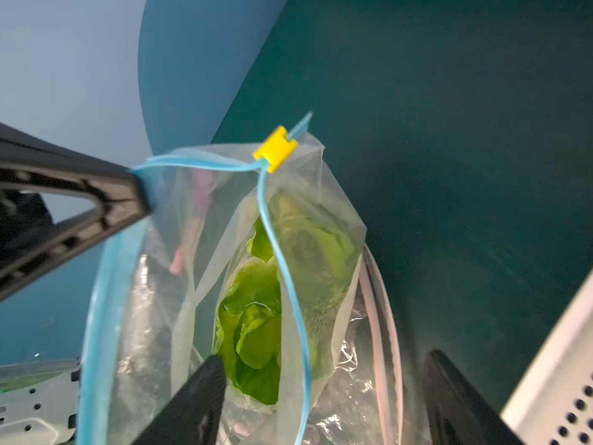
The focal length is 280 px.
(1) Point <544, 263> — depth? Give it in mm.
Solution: About 244 millimeters
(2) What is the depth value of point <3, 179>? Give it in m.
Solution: About 0.096 meters
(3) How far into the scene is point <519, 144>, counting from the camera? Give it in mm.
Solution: About 275 millimeters
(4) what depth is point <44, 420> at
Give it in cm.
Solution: About 34.0 centimeters
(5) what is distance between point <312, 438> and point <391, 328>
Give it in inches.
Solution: About 6.1 inches
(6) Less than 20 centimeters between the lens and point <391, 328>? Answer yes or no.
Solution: No
